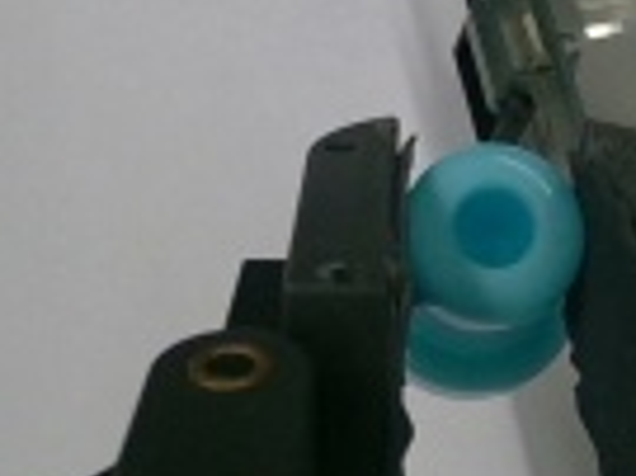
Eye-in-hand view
1. Which is further off, the spot at <341, 77> or the small blue spool-shaped bead at <487, 266>?
the spot at <341, 77>
2. Any idea how far the small blue spool-shaped bead at <487, 266> is from the spot at <157, 280>? Round it. Say it as you would aloud.
twelve centimetres
3. How far is the spot at <247, 214> from me, looking through this camera? Round it. Say it as you would aloud.
twenty-one centimetres
